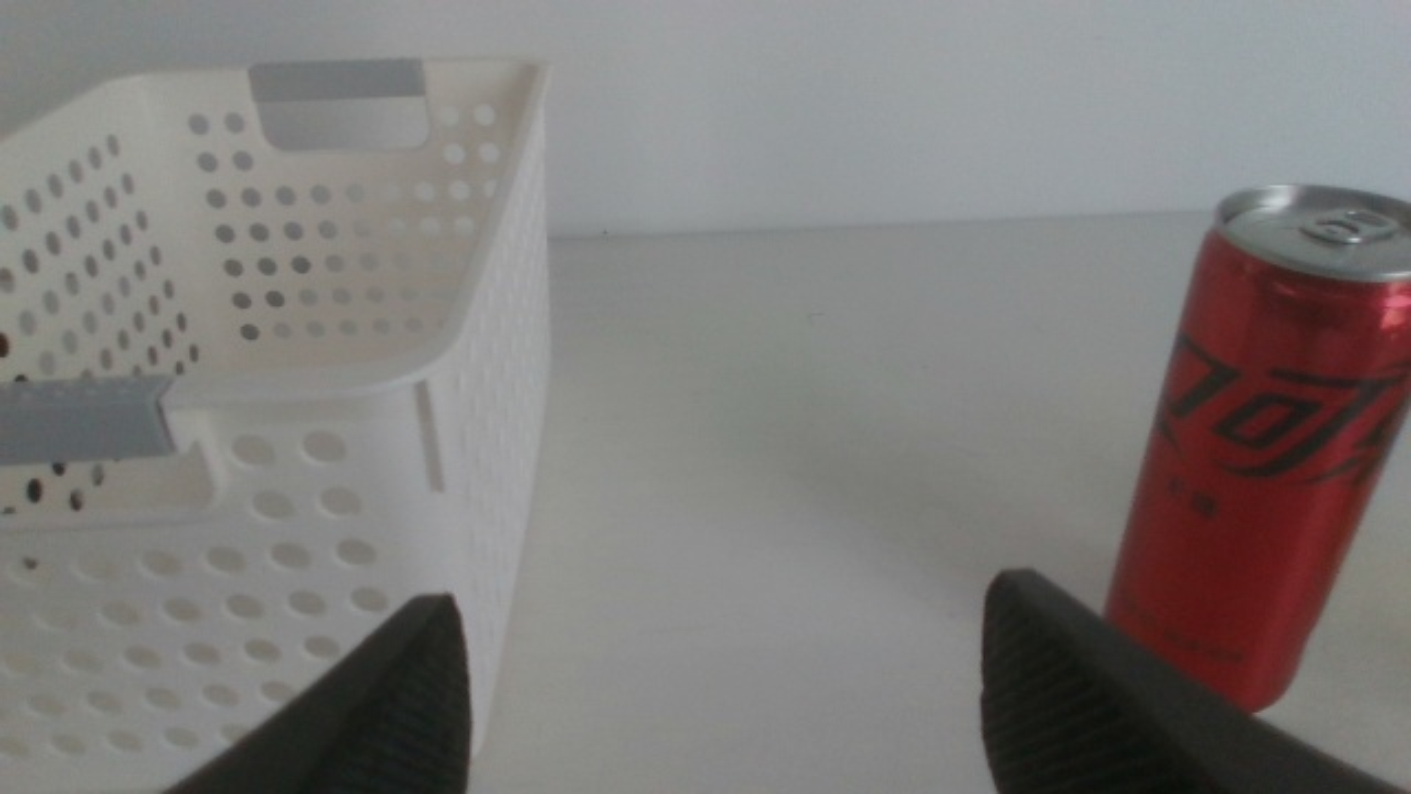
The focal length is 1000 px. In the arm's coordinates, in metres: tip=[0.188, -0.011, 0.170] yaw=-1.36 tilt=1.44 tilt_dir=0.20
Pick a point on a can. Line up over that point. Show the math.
Can: at (1266, 442)
Spot straight below the gripper: below the image
Error right in the image ≈ 0.127 m
Error up in the image ≈ 0.105 m
Image right, in the arm's axes = (cos(yaw), sin(yaw)) = (cos(-1.36), sin(-1.36)) = (0.209, -0.978)
Image up, in the arm's axes = (-sin(yaw), cos(yaw)) = (0.978, 0.209)
Move = error right × image right + error up × image up = 0.127 × (0.209, -0.978) + 0.105 × (0.978, 0.209) = (0.129, -0.102) m
Goal = tip + move = (0.188, -0.011) + (0.129, -0.102) = (0.317, -0.113) m
Distance to move = √(0.129² + (-0.102)²) = 0.164 m
Lined up already (within 0.02 m)? 0.164 ≥ 0.02, so no
